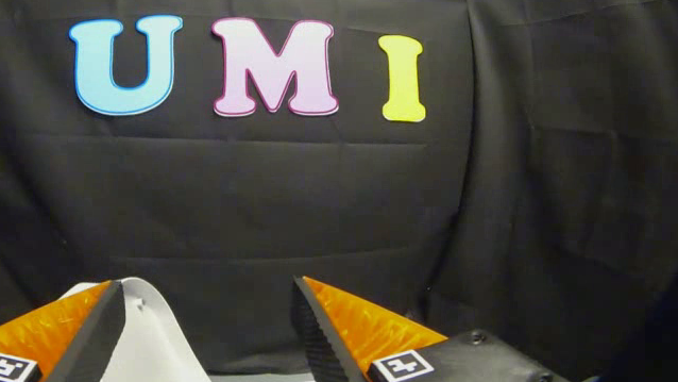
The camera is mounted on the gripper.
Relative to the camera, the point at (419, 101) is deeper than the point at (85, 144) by 39.3 cm.
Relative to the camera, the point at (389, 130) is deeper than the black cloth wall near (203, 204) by 19.7 cm.
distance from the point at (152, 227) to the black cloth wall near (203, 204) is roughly 15.5 cm
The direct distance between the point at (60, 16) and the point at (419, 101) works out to 113.8 cm.
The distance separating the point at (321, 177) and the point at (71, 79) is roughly 75.5 cm.
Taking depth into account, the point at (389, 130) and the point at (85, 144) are 86.7 cm apart.
